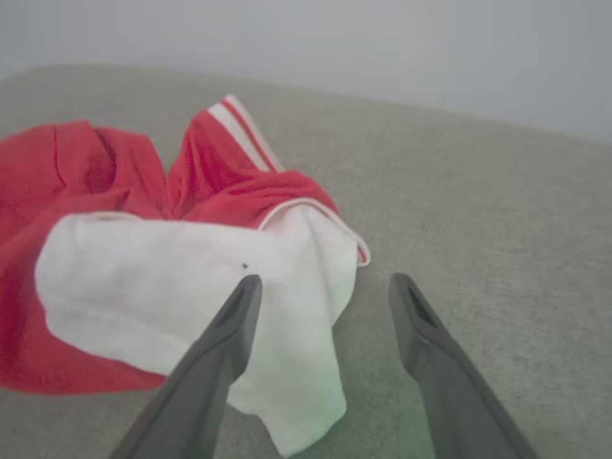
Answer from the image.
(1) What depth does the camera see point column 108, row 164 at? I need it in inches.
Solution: Its depth is about 6.7 in.
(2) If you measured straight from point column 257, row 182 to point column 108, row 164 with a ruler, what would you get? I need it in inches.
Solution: roughly 3.2 in
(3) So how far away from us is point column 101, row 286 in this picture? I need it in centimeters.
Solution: 11.0 cm.
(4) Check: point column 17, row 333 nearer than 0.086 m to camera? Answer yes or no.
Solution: No.
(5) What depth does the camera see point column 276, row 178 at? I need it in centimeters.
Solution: 16.5 cm, roughly.
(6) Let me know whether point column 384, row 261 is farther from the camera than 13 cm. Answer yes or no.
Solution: Yes.
